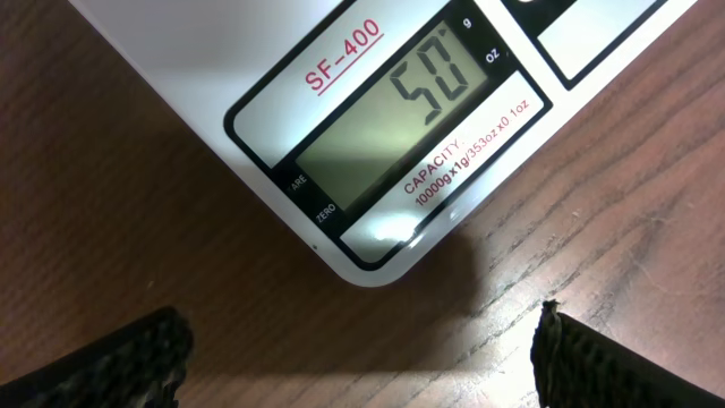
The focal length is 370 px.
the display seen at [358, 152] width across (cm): 2
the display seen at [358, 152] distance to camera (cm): 10
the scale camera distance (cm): 9
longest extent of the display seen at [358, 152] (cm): 5
